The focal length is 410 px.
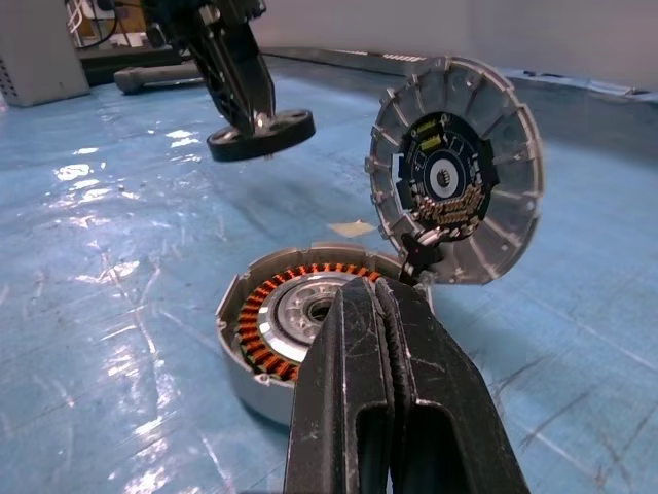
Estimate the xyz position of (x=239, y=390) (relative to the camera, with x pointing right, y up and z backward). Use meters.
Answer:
(-0.034, -0.055, -0.159)

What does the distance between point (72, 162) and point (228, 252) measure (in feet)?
0.903

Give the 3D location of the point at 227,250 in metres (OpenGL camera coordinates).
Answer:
(-0.064, -0.001, -0.268)

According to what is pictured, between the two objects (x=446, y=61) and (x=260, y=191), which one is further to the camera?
(x=260, y=191)

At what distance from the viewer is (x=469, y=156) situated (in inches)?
6.12

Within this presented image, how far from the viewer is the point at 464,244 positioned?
16.4 cm

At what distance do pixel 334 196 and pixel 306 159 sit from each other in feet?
0.307

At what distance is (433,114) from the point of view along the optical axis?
0.165 metres

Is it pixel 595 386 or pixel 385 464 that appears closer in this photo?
pixel 385 464

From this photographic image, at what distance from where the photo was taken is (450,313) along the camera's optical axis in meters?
0.209

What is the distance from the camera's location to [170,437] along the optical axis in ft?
0.502

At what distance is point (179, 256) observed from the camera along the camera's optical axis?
0.264 metres

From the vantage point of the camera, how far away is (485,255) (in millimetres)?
155

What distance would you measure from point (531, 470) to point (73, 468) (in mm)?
161

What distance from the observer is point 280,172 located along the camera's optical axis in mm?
384

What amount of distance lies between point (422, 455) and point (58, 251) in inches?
11.53

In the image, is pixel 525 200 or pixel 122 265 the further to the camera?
pixel 122 265

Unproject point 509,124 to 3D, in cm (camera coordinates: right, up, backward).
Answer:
(6.2, 4.2, -13.5)

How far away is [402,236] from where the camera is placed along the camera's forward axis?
19.2 cm

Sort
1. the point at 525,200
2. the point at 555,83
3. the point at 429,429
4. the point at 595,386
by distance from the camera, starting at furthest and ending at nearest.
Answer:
the point at 555,83 > the point at 595,386 > the point at 525,200 > the point at 429,429

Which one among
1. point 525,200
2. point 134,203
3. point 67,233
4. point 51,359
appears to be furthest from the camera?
point 134,203

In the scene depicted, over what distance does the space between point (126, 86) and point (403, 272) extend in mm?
703

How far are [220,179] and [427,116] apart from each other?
24.8 cm
